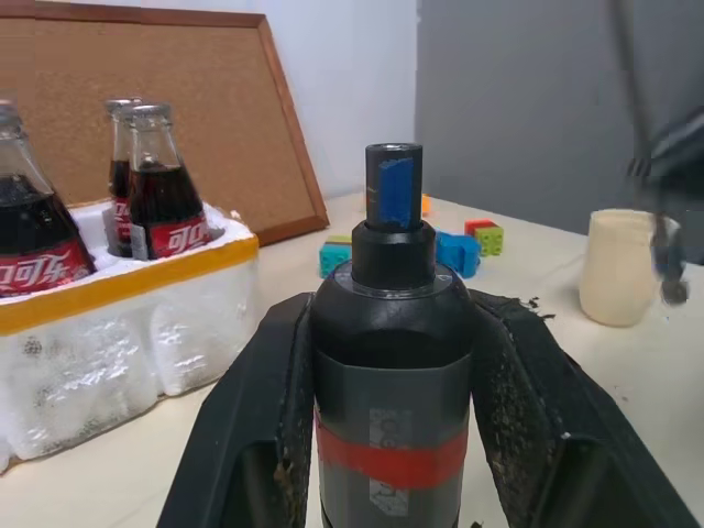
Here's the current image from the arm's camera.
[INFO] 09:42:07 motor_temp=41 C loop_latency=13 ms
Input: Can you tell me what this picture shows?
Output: A black gripper holds a dark bottle-like object with a red band over a pale table, with cola bottles, toy blocks and a cream cup around it.
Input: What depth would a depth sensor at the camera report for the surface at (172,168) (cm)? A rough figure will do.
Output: That's 30 cm.
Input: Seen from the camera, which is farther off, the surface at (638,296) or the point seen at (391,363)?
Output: The surface at (638,296) is further.
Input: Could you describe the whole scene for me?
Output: In the foreground, two black gripper fingers hold a dark, bottle-shaped object with a red band around it. On the left, glass bottles of dark cola sit in a white foam container with a yellow edge, in front of a framed cork board. Colourful toy blocks and a cream cup stand further back on the pale table, near a grey wall.
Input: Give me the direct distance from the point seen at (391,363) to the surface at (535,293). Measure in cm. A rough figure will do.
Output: 47 cm
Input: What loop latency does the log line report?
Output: 13 ms
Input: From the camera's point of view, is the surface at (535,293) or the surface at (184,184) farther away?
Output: The surface at (535,293), by depth.
